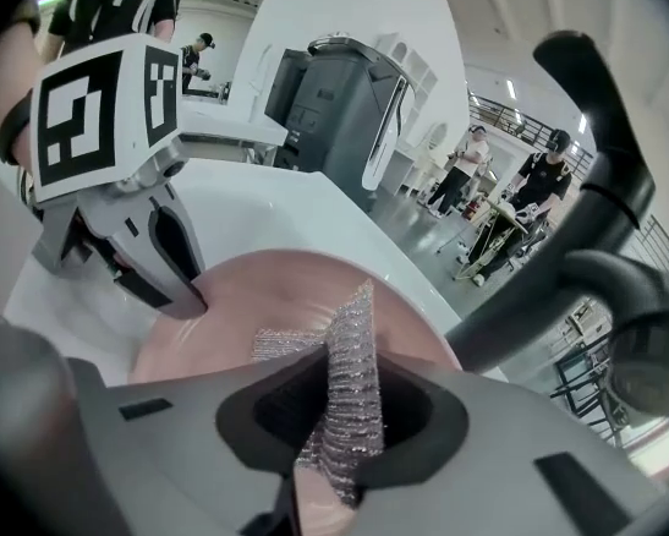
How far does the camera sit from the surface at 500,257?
That's 127.0 cm.
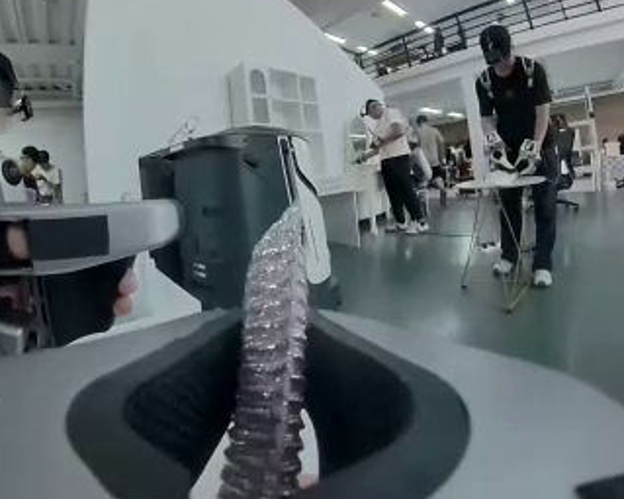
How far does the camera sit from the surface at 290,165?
That's 131.2 cm.
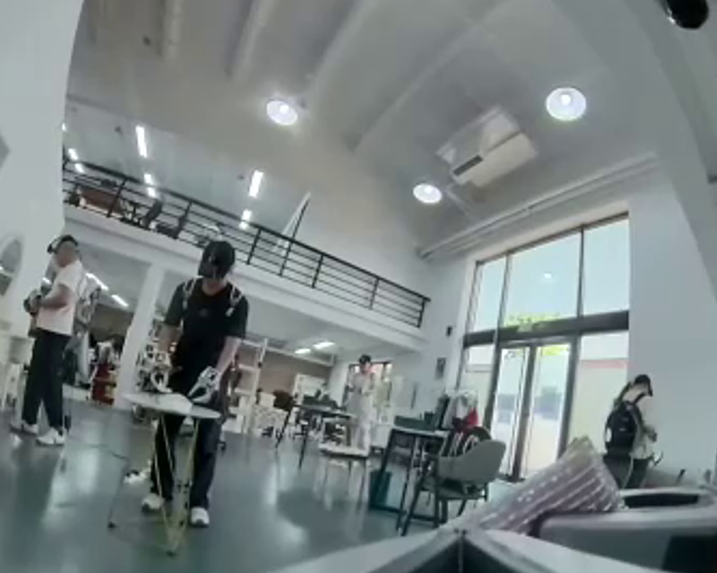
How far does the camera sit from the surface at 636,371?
That's 262.1 cm.
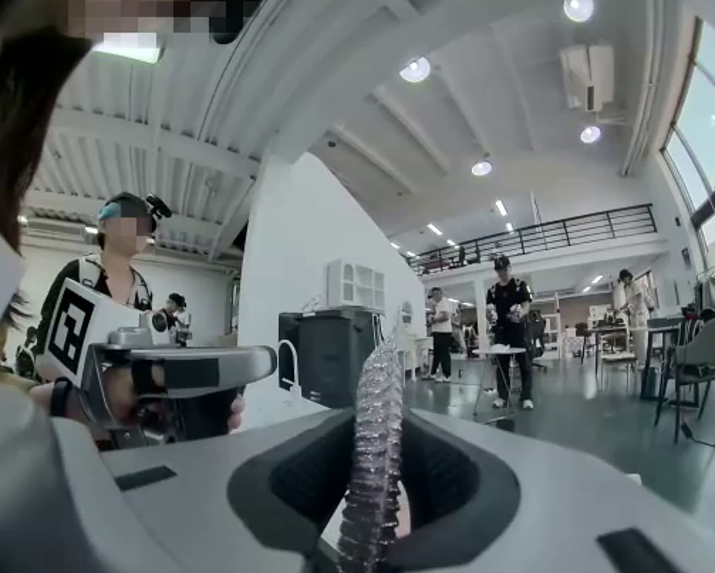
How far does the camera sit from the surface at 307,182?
That's 288.3 cm.
